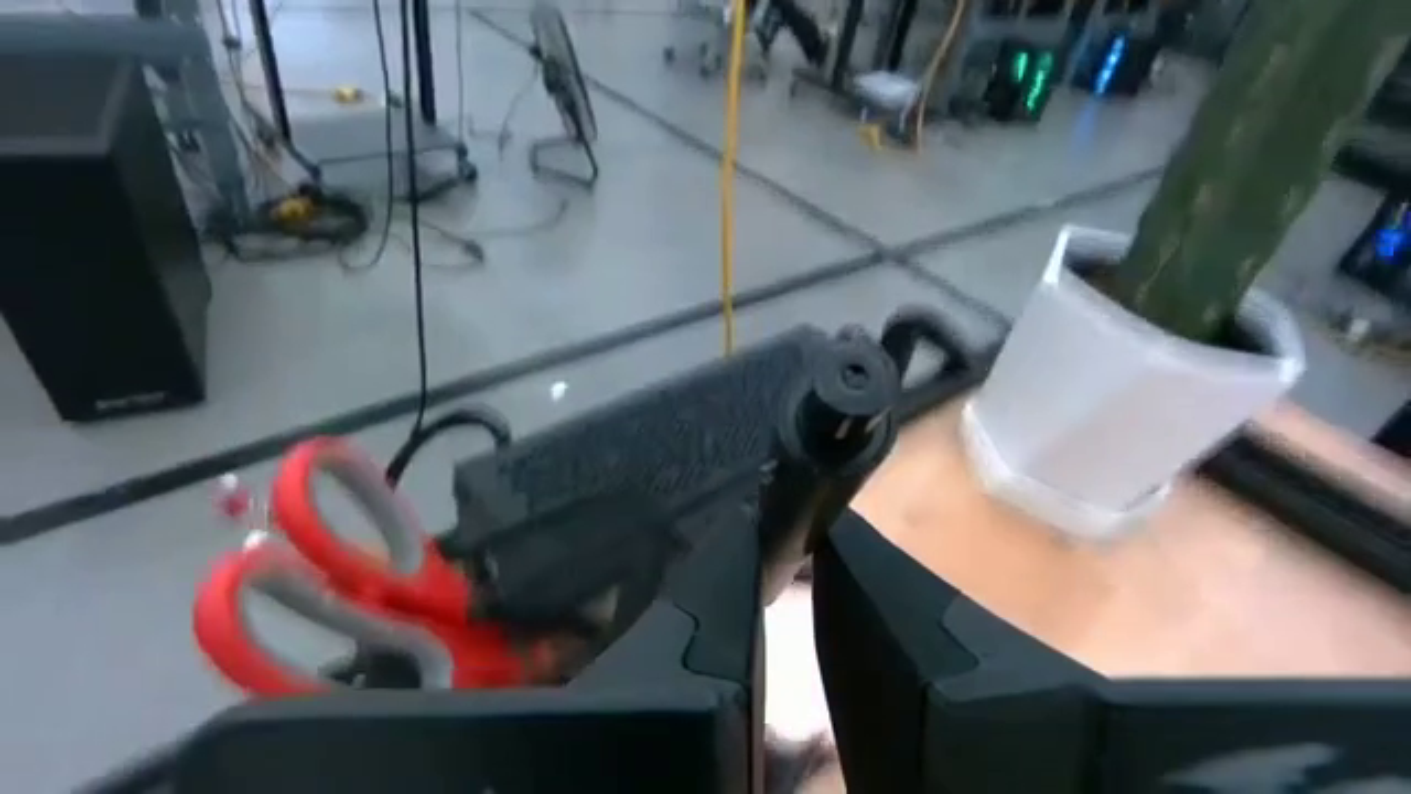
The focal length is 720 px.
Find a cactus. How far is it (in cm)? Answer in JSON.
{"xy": [1235, 199], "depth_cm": 33.2}
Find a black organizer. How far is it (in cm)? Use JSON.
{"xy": [640, 451], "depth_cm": 81.7}
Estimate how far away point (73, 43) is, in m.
1.748
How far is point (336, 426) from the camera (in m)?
1.557
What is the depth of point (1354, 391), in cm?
242.3
